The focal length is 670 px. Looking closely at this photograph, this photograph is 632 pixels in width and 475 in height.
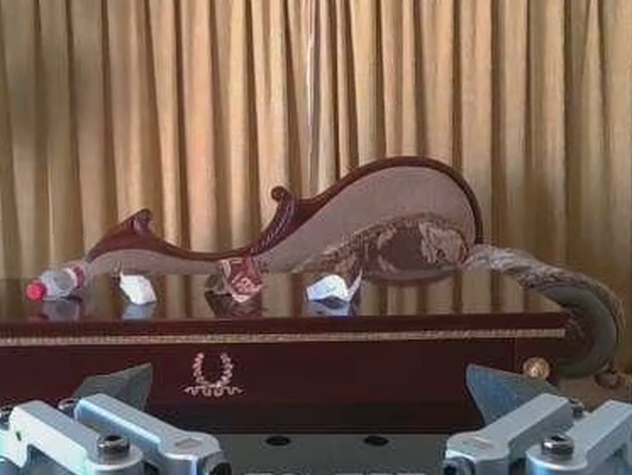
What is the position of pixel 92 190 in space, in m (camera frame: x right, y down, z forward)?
(-1.116, -0.233, 3.245)

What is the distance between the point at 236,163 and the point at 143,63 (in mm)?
668

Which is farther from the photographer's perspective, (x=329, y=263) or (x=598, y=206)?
(x=598, y=206)

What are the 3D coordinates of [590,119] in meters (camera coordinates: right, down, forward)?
(1.337, -0.577, 3.297)

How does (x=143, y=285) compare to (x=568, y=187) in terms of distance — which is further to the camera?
(x=568, y=187)

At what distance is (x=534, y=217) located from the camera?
333.5 cm

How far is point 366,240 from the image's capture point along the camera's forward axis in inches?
97.46

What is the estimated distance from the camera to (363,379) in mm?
1122

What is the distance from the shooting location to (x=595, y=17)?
3.24 metres

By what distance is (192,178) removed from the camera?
10.597ft

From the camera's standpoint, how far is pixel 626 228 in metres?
3.31

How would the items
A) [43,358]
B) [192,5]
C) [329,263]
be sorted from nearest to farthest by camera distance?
[43,358]
[329,263]
[192,5]

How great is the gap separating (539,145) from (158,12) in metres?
1.97

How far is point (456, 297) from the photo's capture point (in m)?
1.25

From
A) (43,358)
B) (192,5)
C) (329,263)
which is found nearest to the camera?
(43,358)

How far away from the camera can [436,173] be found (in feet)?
8.85

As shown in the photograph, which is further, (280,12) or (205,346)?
(280,12)

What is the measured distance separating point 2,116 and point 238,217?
1.27m

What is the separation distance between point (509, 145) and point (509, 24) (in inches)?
22.81

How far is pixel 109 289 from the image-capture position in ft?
4.43

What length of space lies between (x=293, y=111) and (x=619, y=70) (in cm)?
158.3

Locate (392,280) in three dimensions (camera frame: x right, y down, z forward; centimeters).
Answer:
(15.6, 8.9, 139.0)

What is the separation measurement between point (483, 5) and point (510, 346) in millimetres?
2508
